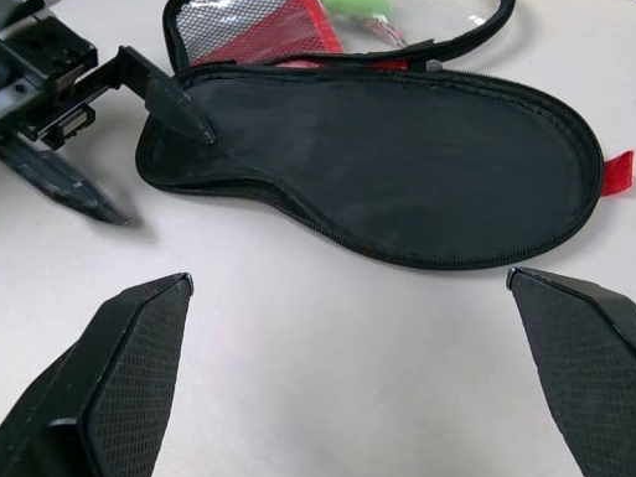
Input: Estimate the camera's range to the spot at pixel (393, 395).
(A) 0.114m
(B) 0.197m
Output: B
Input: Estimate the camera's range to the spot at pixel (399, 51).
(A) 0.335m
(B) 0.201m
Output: A
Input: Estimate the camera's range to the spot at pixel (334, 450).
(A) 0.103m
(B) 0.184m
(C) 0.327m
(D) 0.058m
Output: B
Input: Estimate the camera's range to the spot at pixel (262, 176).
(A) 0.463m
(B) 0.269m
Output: B
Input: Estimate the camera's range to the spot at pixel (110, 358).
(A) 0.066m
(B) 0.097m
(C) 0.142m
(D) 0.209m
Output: A
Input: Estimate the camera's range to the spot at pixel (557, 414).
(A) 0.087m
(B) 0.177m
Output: A
